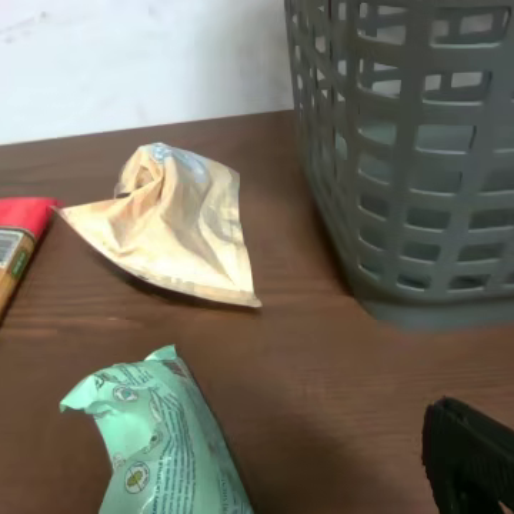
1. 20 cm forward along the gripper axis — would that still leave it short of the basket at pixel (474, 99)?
No
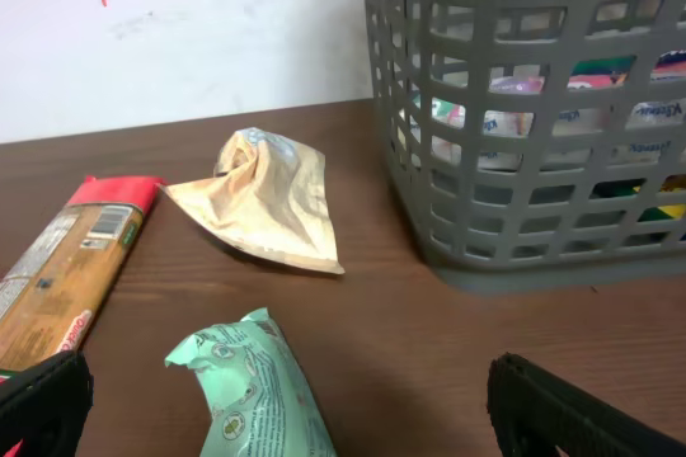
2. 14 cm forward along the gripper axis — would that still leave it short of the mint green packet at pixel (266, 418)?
No
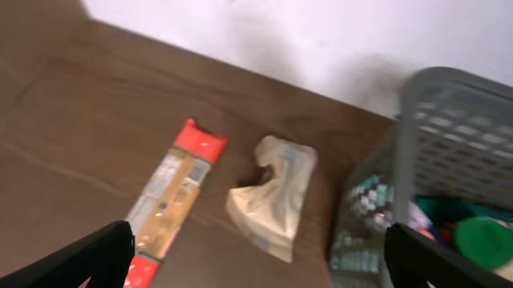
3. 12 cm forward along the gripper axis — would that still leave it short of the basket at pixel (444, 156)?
Yes
